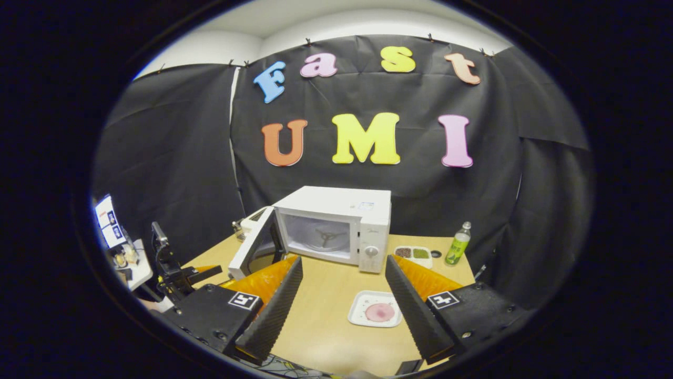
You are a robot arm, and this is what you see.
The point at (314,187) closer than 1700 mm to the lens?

yes

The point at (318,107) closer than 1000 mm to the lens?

yes

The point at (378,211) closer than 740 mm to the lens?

yes

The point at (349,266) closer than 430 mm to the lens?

no

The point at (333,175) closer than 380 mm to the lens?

no

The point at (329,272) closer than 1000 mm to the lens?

yes

